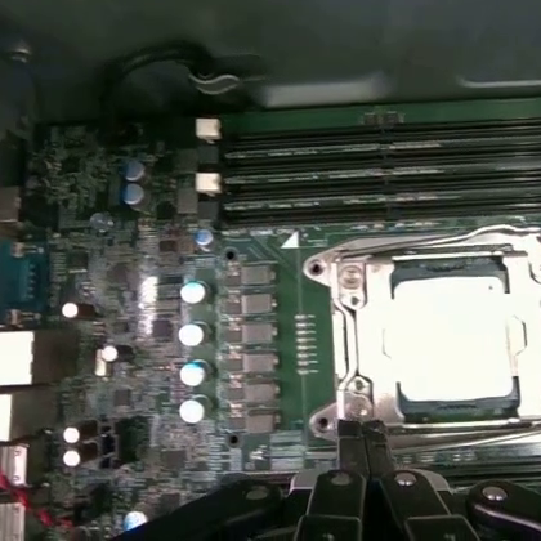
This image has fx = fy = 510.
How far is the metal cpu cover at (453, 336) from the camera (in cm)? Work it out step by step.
Physical size: about 6.8 cm
Endpoints: (449, 235), (457, 428)
Size in the image = sqrt((457 - 449)^2 + (428 - 235)^2) = 193 px
Distance = focal length * physical size / size in the image = 510 * 6.8 / 193 = 18.0 cm
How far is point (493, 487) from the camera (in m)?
0.106
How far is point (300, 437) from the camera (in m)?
0.180
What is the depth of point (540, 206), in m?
0.190
